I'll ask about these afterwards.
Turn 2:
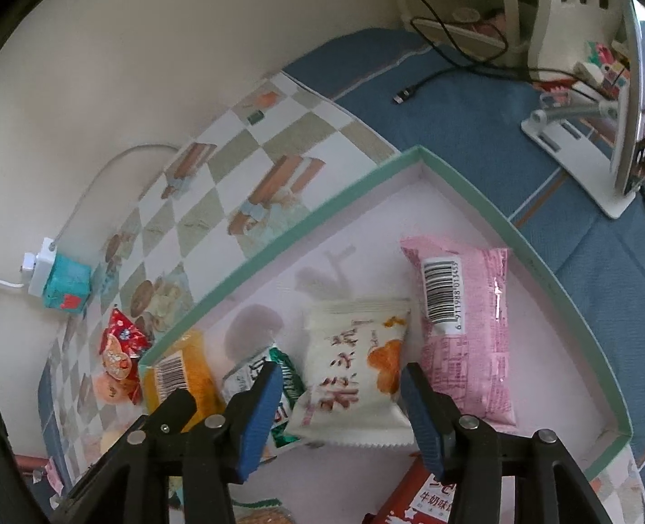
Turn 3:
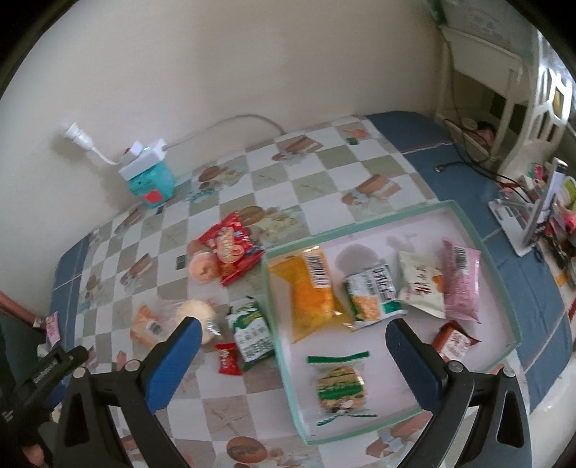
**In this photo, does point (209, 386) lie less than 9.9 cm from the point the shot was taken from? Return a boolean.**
false

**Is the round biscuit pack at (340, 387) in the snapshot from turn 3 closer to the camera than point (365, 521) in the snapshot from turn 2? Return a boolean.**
false

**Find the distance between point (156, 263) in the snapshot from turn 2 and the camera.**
28.7 cm

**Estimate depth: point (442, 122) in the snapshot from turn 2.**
20.8 cm

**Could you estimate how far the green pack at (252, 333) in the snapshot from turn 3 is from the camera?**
23.3 cm

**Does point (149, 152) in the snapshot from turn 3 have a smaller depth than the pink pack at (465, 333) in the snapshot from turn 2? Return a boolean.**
false

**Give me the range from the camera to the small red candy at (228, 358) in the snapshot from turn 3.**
23.3 cm

